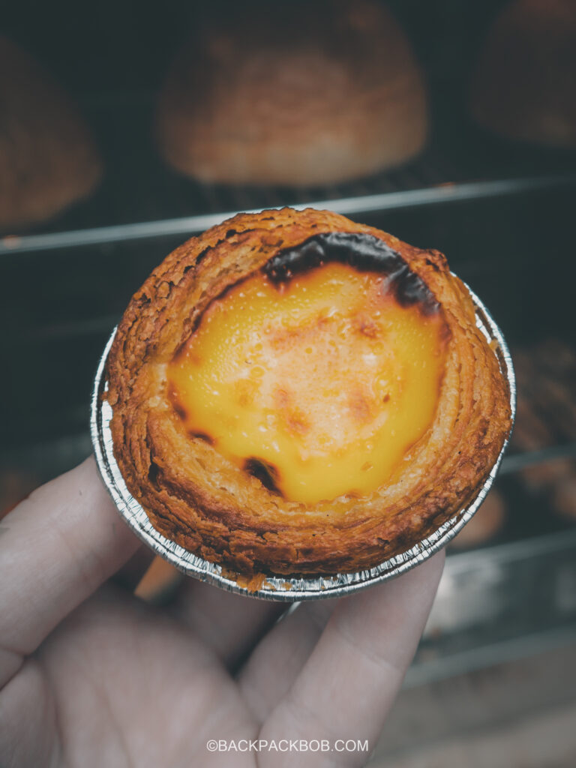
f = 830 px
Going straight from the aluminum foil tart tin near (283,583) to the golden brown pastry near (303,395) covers 0.04 metres.
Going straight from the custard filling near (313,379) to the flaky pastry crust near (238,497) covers 0.03 metres.
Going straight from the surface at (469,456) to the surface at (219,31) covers 0.14 metres.
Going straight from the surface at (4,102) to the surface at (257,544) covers 0.14 metres.
